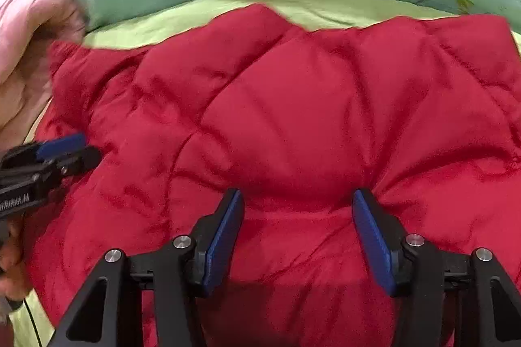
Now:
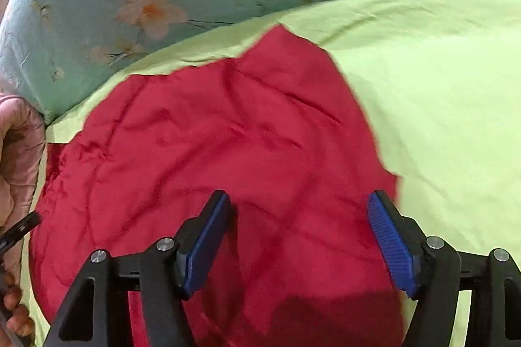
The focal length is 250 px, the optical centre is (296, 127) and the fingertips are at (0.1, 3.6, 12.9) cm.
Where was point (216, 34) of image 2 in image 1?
[359, 0]
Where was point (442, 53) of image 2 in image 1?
out of view
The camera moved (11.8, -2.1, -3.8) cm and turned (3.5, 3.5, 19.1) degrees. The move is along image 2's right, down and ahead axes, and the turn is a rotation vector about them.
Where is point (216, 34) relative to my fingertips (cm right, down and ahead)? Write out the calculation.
In image 1: (359, 0)
Lens distortion: too large to triangulate
Depth ≈ 30.7 cm
Right of the camera ≈ -10.8 cm
Down from the camera ≈ -12.6 cm
From the fingertips = (right, down, depth) - fingertips = (-10.8, -12.6, 30.7) - (0.1, 3.6, 12.9) = (-10.9, -16.2, 17.8) cm
Between the fingers? no
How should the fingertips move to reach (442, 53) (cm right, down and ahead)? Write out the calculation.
In image 1: out of view, so can't triangulate
Depth ≈ 21.4 cm
Right of the camera ≈ 14.8 cm
Down from the camera ≈ -7.6 cm
From the fingertips = (right, down, depth) - fingertips = (14.8, -7.6, 21.4) - (0.1, 3.6, 12.9) = (14.7, -11.2, 8.5) cm
Between the fingers? no
